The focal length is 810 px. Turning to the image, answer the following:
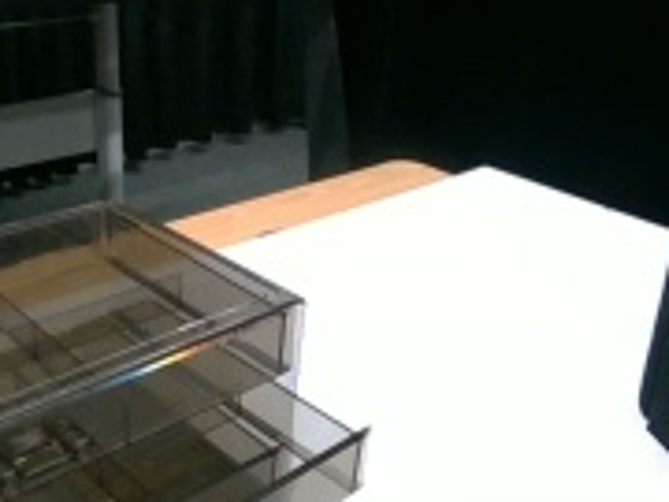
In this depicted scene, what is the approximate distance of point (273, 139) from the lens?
10.092ft

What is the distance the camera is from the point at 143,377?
0.28 meters

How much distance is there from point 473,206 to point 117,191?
4.674 ft

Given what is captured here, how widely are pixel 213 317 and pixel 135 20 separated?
2392mm

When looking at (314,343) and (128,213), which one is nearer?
(128,213)

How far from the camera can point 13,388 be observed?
29.9cm

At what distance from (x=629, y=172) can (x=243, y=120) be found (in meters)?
1.87

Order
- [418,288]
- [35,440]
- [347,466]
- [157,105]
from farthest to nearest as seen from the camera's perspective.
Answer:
[157,105] > [418,288] > [347,466] > [35,440]

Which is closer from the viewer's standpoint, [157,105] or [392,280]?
[392,280]

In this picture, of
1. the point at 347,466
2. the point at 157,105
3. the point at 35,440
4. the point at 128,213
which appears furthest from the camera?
the point at 157,105

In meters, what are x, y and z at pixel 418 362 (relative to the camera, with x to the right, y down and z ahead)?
(0.049, 0.067, 0.487)

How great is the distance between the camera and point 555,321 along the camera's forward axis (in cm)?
55.2

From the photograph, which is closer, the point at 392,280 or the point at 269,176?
the point at 392,280

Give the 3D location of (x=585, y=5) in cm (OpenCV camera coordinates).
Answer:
(38.7, -38.2, 134.5)

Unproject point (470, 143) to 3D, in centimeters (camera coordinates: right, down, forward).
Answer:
(25.3, -20.3, 159.8)

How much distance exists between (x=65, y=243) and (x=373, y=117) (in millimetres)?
1266

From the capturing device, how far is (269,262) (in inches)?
23.35

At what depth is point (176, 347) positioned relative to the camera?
0.923 ft

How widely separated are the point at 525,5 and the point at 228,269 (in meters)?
1.23

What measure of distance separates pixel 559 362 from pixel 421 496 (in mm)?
162

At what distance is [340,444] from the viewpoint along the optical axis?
299mm

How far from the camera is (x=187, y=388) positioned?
11.53 inches

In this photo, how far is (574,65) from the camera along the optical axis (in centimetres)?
137.8
